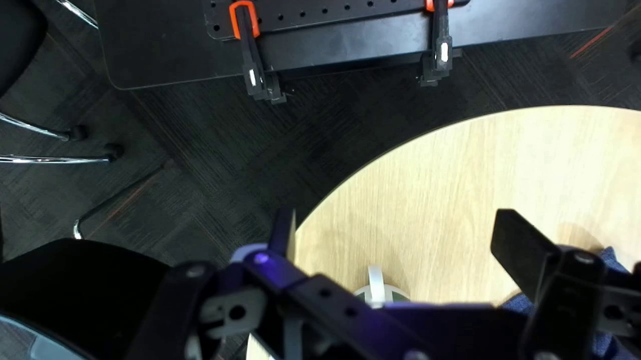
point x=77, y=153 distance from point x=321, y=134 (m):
0.9
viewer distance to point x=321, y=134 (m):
1.3
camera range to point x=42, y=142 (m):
1.3
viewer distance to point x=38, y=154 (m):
1.4
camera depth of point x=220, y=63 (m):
0.5
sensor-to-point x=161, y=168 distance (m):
1.3
